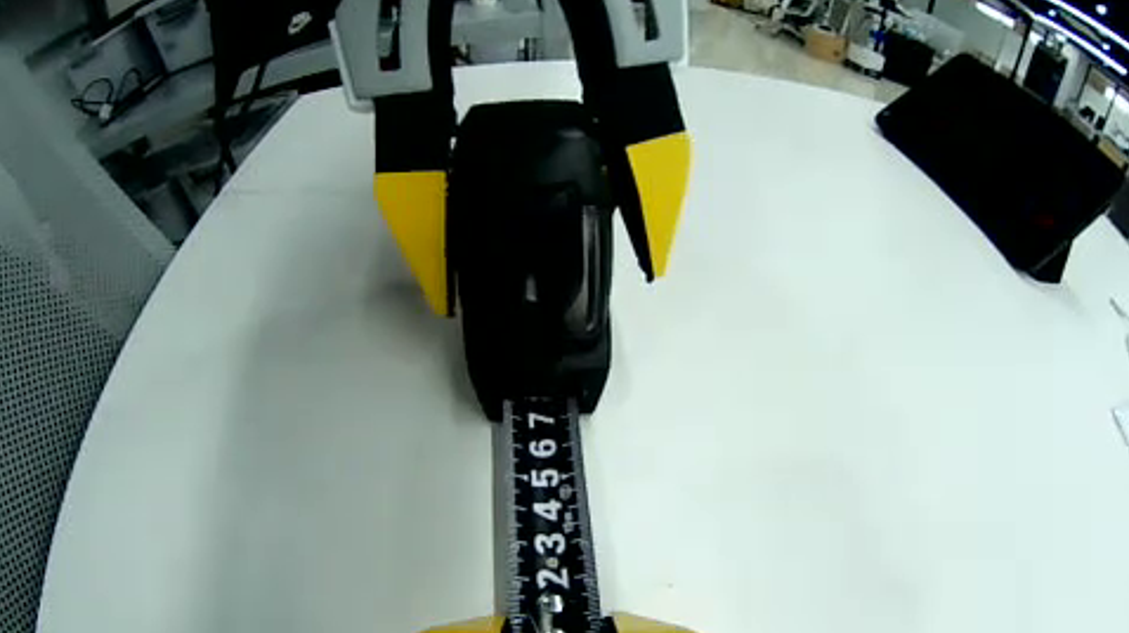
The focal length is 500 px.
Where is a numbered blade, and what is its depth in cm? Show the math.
Position in the image: (553, 572)
Edges: (507, 531), (588, 530)
Apparent size = √((588 − 507)² + (531 − 530)²) = 81 px
True size ≈ 2.2 cm
Distance = focal length × true size ÷ apparent size = 500 × 2.2 ÷ 81 = 13.6 cm
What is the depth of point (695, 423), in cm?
16.4
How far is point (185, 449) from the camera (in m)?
0.156
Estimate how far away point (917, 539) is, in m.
0.133
